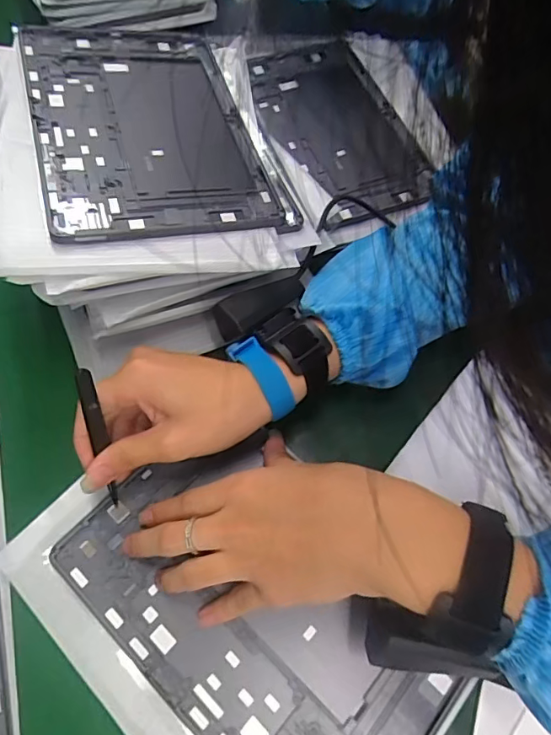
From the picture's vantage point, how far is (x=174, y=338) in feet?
1.324

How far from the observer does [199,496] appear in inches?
12.38

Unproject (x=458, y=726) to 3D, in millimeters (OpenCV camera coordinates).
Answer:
(112, 219, 299)

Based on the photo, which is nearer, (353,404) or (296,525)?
(296,525)

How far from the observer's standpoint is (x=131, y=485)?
0.364 metres

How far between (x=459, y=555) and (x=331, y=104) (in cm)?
47.3

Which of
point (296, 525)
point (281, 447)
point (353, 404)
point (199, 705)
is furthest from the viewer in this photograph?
point (353, 404)

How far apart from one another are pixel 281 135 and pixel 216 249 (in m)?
0.230

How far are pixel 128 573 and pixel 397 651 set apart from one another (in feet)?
0.596

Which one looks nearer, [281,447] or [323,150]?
[281,447]

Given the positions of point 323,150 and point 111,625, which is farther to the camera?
point 323,150

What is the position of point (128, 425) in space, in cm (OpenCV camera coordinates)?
(-10.8, 4.2, 36.0)

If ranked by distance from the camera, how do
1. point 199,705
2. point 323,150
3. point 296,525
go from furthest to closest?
point 323,150 > point 199,705 > point 296,525

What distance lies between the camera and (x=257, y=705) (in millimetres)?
302

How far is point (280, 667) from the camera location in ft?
1.022

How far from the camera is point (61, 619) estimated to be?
0.322m

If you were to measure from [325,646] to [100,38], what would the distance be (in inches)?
20.53

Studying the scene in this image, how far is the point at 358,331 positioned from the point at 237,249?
105mm

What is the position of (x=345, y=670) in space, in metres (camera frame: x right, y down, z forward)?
(0.044, 0.192, 0.310)

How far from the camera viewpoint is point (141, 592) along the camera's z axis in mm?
331

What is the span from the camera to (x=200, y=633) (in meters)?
0.319

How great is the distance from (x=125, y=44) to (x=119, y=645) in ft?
1.592

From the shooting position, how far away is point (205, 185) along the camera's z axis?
37.9cm
